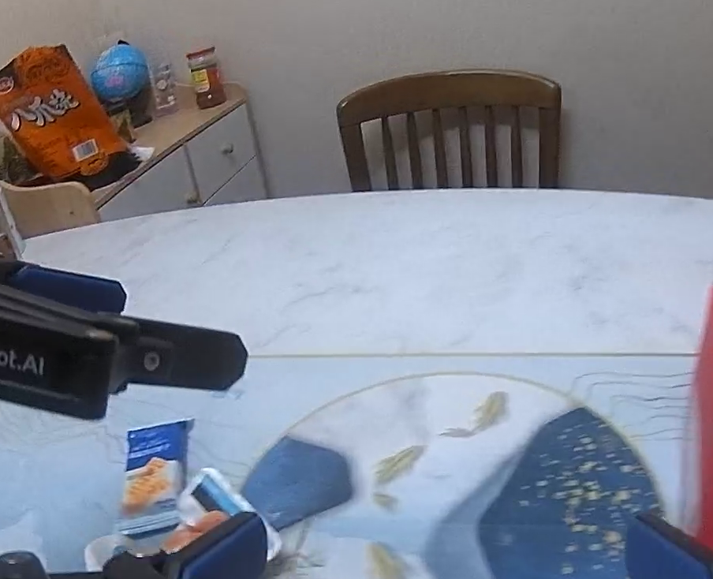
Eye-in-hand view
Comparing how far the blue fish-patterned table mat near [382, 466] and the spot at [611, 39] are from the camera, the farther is the spot at [611, 39].
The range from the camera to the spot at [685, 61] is 103.2 centimetres.
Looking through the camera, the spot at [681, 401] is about 33.3 centimetres away.
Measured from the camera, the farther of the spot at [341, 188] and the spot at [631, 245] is the spot at [341, 188].
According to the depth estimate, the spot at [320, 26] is 119.4 centimetres from the camera.
